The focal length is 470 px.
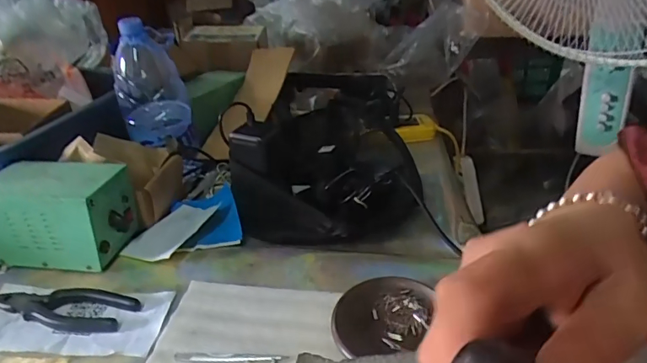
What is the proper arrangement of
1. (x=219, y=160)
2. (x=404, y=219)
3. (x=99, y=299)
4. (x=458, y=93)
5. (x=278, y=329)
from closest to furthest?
(x=278, y=329)
(x=99, y=299)
(x=404, y=219)
(x=219, y=160)
(x=458, y=93)

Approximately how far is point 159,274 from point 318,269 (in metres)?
0.19

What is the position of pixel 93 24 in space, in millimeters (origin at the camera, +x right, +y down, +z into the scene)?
(-535, -366, 1073)

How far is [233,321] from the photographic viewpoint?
476mm

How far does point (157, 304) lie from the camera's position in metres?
0.51

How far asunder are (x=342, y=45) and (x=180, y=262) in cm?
55.6

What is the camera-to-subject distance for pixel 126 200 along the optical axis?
0.59 meters

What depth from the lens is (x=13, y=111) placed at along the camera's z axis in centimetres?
74.0

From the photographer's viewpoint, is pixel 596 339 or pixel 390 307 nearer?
pixel 596 339

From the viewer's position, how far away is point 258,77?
3.058 ft

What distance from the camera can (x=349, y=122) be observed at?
0.75m

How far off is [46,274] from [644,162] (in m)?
0.61

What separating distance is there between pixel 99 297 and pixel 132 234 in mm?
102

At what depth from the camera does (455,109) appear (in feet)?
3.56

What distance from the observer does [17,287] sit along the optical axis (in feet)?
1.76

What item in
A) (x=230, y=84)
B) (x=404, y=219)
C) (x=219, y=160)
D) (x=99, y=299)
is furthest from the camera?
(x=230, y=84)

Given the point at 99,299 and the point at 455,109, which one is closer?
the point at 99,299

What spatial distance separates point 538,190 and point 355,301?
1.32 metres

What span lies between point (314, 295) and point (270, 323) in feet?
0.19

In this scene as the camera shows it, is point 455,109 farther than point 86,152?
Yes

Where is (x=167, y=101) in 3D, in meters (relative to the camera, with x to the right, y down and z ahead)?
(-0.251, -0.129, 0.748)

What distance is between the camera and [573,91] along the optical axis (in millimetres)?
1586

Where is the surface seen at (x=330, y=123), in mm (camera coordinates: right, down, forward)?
(11, -93, 749)
